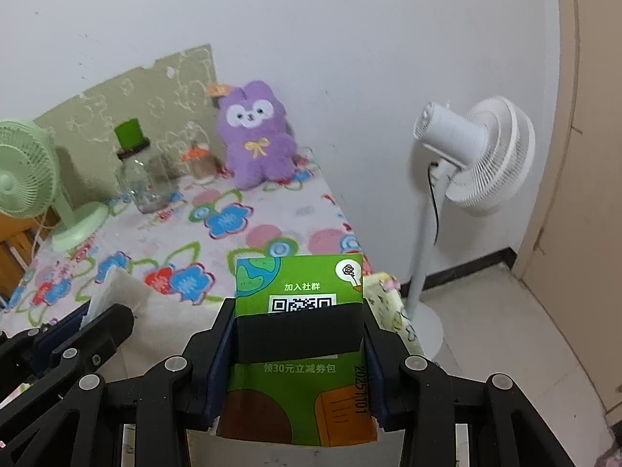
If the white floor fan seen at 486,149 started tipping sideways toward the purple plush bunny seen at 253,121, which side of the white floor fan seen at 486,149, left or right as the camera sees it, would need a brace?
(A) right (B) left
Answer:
(B) left
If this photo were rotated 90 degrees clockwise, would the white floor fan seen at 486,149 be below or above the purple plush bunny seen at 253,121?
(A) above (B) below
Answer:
(B) below
